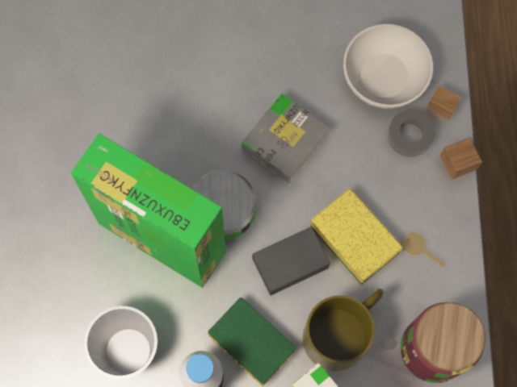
How far away from the viewer does the sponge at pixel (355, 235) sit? Answer: 1.3m
Tell me if the cup at pixel (120, 342) is nearer to the camera than 2m. (yes/no) Answer: yes
What's the range from the camera to the jar at pixel (443, 342)? Answer: 1.1m
Tell me the distance from the camera to the block at pixel (291, 260). Answer: 1.2m
what is distance of point (413, 339) to the camera Answer: 1.2m
Give me the depth of point (83, 306). Answer: 1.3m
